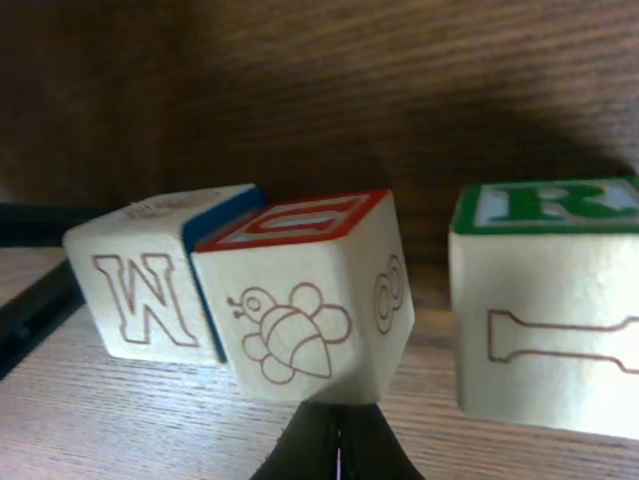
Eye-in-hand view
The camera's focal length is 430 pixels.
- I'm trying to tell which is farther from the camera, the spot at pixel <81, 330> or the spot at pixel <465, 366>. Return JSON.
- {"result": "spot at pixel <81, 330>"}
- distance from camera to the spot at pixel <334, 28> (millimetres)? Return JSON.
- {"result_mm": 82}
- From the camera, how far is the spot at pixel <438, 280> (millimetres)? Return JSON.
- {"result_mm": 93}
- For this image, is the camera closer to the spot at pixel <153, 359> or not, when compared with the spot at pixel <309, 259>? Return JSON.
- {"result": false}
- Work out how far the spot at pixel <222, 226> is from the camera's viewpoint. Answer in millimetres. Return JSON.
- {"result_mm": 86}
